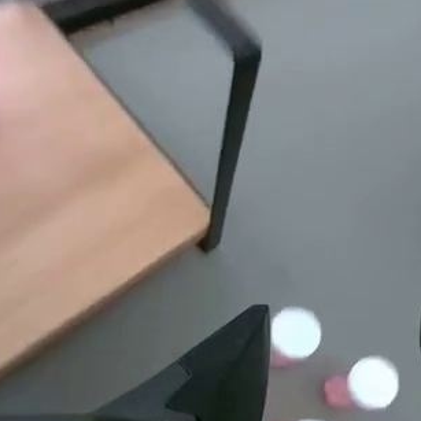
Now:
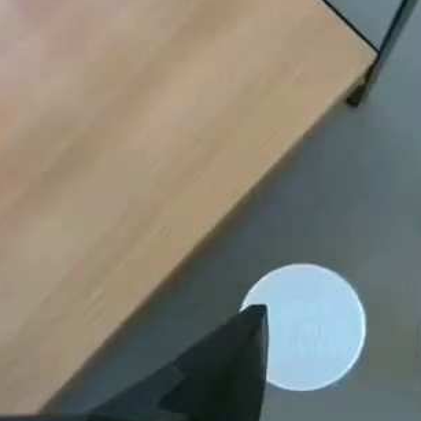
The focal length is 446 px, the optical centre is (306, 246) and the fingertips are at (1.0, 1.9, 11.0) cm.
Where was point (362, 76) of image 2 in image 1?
[201, 227]
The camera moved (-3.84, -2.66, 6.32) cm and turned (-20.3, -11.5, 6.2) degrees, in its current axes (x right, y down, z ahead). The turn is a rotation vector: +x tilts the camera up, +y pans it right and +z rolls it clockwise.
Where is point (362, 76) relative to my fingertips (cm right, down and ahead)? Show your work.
Same point in image 1: (201, 227)
Lens distortion: small
With the camera's turn undone = (201, 227) rotated by (20.3, 11.5, -6.2) degrees = (278, 69)
Disparity in x = 278 - 362 = -84 px
Pixels from centre = 278 - 306 = -28 px
Depth = (focal length * move right - pixels from centre * move ahead) / disparity = (446 * (-3.84) - (-28) * 6.32) / (-84) = (-1712.64 - (-176.96)) / (-84) = -1535.68 / (-84) = 18.3 cm
Right of the camera = (x - centre x) * depth / focal length = (362 - 306) * 18.3 / 446 = 2.3 cm
Down from the camera = (y - centre y) * depth / focal length = (76 - 246) * 18.3 / 446 = -7.0 cm
From the fingertips = (right, down, depth) - fingertips = (2.3, -7.0, 18.3) - (1.0, 1.9, 11.0) = (1.3, -8.9, 7.3) cm
Would closing now pinch that exact spot? no
